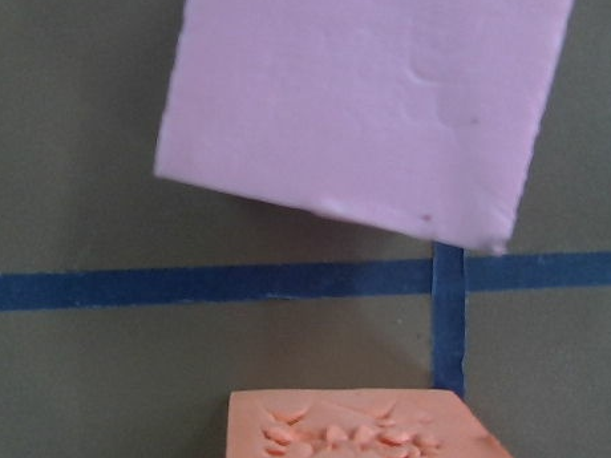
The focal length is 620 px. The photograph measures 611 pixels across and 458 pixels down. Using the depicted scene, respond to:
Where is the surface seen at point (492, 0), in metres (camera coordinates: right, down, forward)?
(0.031, -0.037, 0.102)

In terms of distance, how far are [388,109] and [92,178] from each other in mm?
86

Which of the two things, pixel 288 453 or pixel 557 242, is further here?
pixel 557 242

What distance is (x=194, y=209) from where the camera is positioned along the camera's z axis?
15.9 cm

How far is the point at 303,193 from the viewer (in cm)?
10.2

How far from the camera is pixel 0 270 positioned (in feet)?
0.51

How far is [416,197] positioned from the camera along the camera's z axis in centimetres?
10.5

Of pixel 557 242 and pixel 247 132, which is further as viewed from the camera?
pixel 557 242

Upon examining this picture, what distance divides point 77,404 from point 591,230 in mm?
147

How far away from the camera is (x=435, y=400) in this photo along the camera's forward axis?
15.5 centimetres

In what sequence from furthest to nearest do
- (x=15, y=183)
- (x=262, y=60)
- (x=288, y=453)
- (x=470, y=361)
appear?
(x=470, y=361), (x=15, y=183), (x=288, y=453), (x=262, y=60)

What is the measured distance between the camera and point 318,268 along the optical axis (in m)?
0.17

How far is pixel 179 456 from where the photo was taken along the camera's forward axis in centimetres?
16.7

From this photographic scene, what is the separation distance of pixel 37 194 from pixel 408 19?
0.10 metres

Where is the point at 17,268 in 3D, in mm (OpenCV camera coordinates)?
(-73, 10, 156)

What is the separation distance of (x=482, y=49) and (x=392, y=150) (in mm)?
22

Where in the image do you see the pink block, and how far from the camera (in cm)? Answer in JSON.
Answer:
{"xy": [371, 65], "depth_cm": 10.1}

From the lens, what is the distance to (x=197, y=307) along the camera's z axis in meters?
0.16
